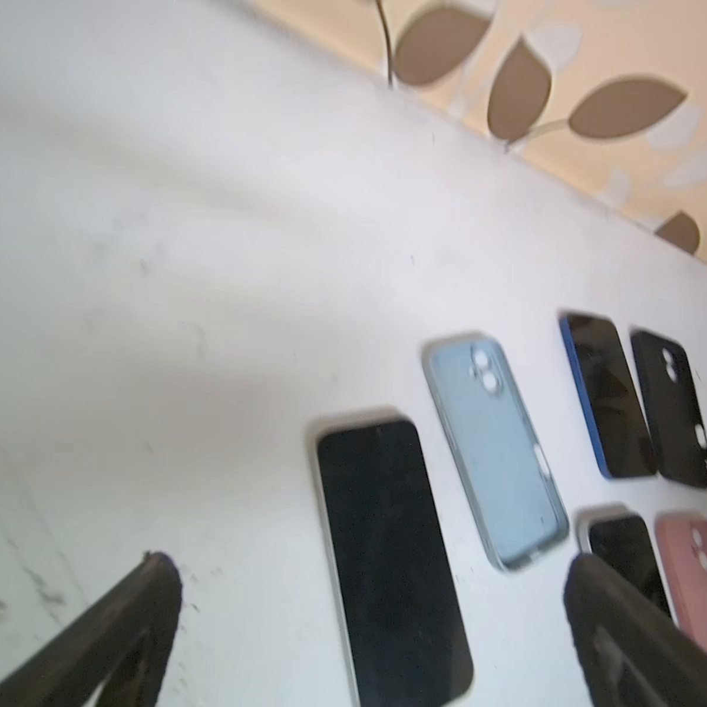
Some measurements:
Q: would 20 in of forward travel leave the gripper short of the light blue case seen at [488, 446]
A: no
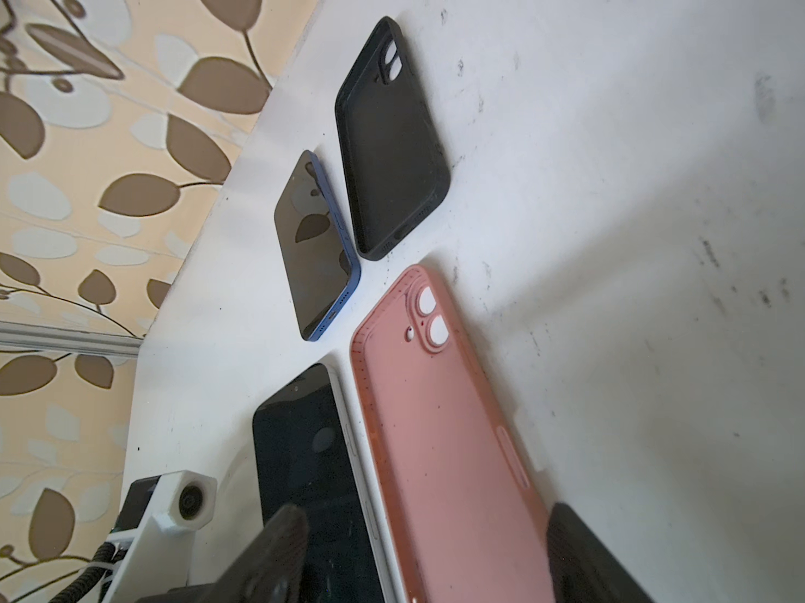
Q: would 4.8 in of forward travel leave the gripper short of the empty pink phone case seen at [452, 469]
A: no
